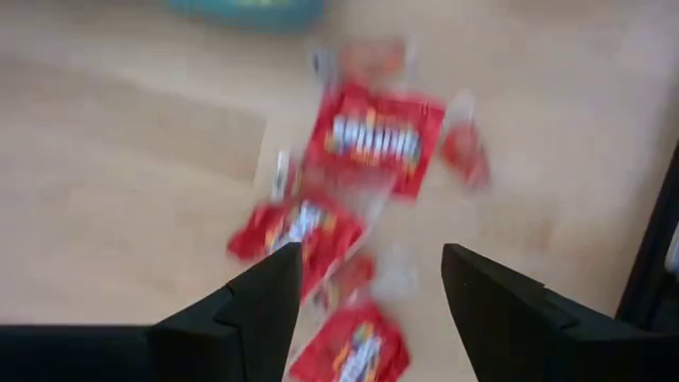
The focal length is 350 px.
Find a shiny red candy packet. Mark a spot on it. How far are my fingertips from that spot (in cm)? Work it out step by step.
Where the fingertips would meet: at (373, 252), depth ≈ 10.9 cm
Shiny red candy packet: at (378, 127), depth ≈ 22.3 cm
Ahead = object depth − fingertip depth = 22.3 − 10.9 = 11.4 cm
Right of the fingertips ≈ 1.4 cm
Down from the fingertips ≈ -6.1 cm
Distance = √(ahead² + right² + down²) = √(11.4² + 1.4² + (-6.1)²) = 13.0 cm
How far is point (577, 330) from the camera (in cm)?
5.7
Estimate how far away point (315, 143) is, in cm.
23.3
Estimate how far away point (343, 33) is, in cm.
22.8
